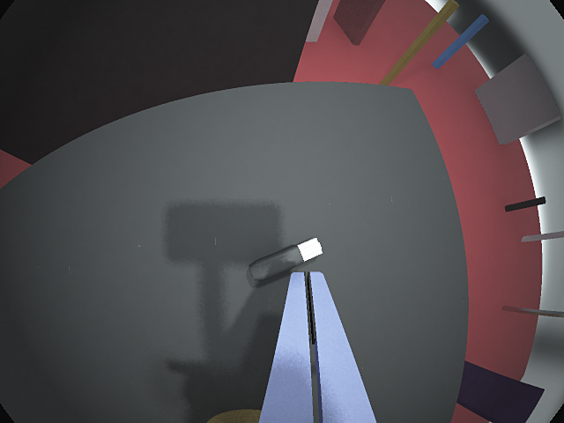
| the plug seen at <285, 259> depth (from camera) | 137 millimetres |
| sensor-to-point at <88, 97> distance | 368 millimetres |
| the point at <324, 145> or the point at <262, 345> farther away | the point at <324, 145> |
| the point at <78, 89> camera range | 321 millimetres |
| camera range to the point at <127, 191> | 140 millimetres |
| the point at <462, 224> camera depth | 1187 millimetres |
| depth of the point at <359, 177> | 171 millimetres |
